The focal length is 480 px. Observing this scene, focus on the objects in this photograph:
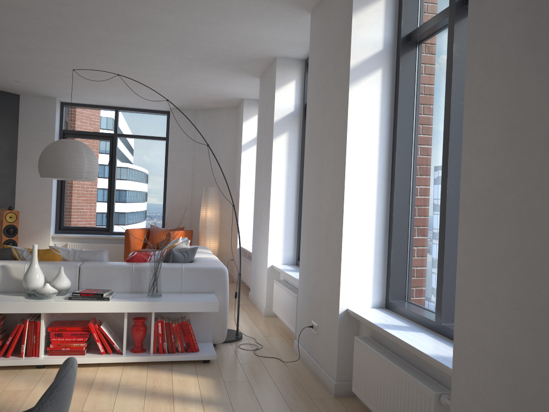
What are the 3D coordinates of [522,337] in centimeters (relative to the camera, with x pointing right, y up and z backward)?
(84, -44, -160)

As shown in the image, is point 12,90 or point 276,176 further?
point 12,90

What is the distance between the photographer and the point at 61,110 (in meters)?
8.67

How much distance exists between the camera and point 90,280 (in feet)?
12.8

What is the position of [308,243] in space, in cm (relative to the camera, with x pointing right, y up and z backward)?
(28, -32, -400)

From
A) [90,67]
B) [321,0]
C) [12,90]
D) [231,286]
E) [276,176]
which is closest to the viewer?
[321,0]

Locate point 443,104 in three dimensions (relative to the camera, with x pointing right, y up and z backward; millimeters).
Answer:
(1048, 628, -2956)

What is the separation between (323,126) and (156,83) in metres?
4.04

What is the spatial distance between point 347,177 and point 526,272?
5.70 ft

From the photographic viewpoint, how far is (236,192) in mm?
8111

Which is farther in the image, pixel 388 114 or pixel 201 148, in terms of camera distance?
pixel 201 148

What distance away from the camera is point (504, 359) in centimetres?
168

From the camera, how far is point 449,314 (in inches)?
105

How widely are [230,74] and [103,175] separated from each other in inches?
154

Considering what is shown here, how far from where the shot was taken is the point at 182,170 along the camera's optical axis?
884 cm

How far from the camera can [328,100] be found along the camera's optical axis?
365cm

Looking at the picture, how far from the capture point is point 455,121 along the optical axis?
2.67m

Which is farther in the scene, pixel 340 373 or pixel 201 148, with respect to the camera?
pixel 201 148

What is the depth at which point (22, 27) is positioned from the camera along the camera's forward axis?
16.1 feet

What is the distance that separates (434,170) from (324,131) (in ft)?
3.31

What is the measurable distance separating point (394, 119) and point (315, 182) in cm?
86

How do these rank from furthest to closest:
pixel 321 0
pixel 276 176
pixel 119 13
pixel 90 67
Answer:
pixel 90 67
pixel 276 176
pixel 119 13
pixel 321 0

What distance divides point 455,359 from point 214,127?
7218mm
